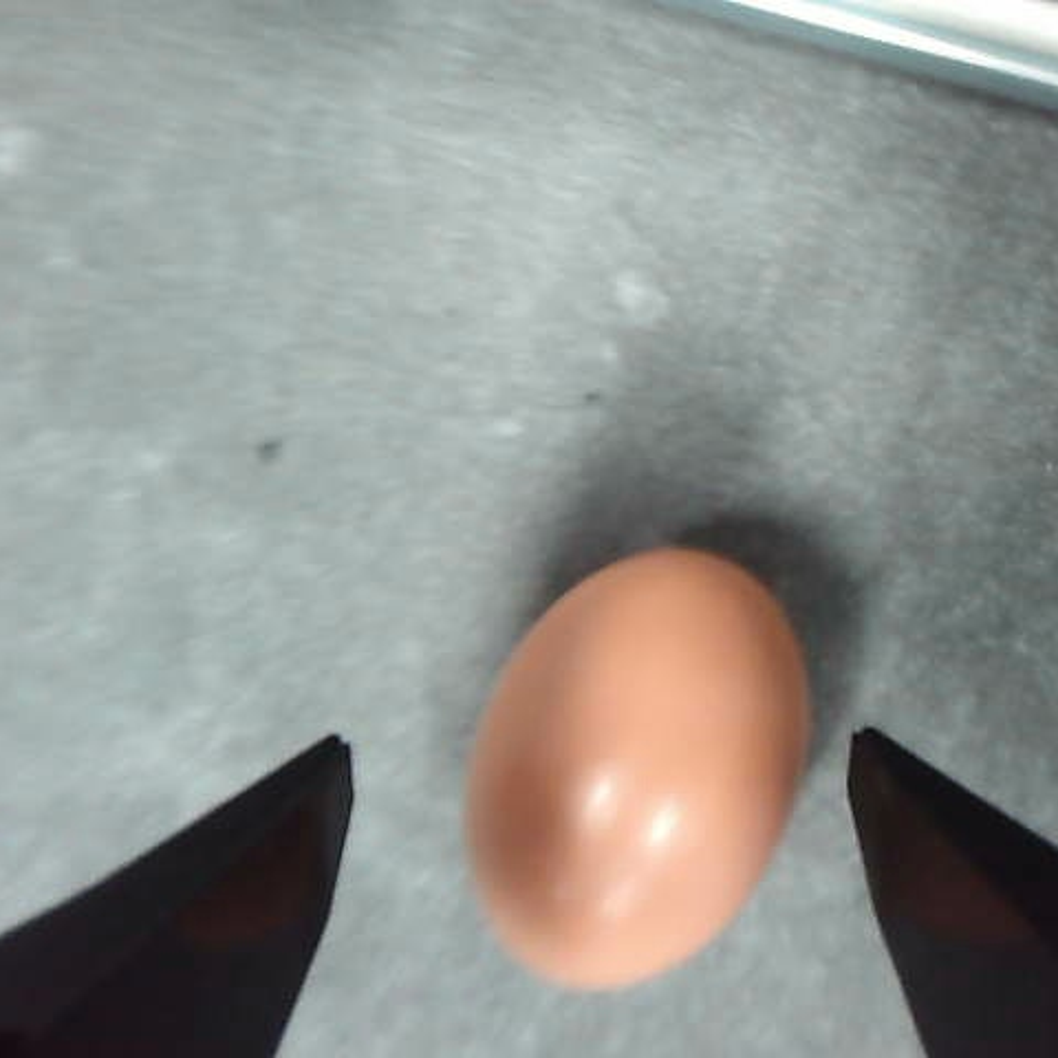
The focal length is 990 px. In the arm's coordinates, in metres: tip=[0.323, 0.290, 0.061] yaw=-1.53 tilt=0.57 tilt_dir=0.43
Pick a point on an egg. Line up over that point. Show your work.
Egg: pixel (638, 761)
Spot straight below the gripper: (607, 764)
Offset right in the picture ≈ 0.004 m
Offset up in the picture ≈ 0.001 m
Picture right, in the arm's axes = (cos(yaw), sin(yaw)) = (cos(-1.53), sin(-1.53)) = (0.041, -0.999)
Picture up, in the arm's axes = (-sin(yaw), cos(yaw)) = (0.999, 0.041)
Move = offset right × picture right + offset up × picture up = 0.004 × (0.041, -0.999) + 0.001 × (0.999, 0.041) = (0.001, -0.004) m
Goal = tip + move = (0.323, 0.290) + (0.001, -0.004) = (0.324, 0.286) m
Length of the move = √(0.001² + (-0.004)²) = 0.004 m
Lined up before the move (within 0.02 m)? 0.004 < 0.02, so yes
